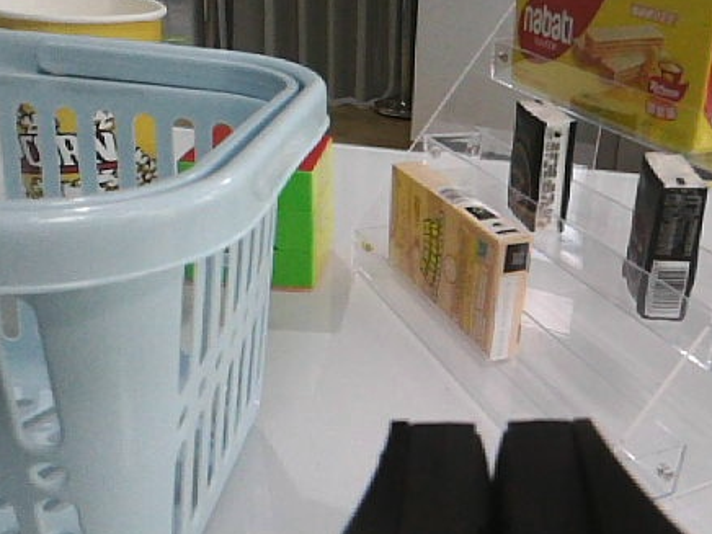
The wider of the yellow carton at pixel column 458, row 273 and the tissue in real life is the yellow carton.
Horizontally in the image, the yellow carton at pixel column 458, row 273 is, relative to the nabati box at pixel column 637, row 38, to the left.
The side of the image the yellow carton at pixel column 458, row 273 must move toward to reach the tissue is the right.
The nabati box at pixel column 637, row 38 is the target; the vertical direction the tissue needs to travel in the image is up.
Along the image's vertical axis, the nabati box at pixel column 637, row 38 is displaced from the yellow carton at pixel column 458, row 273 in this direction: up.
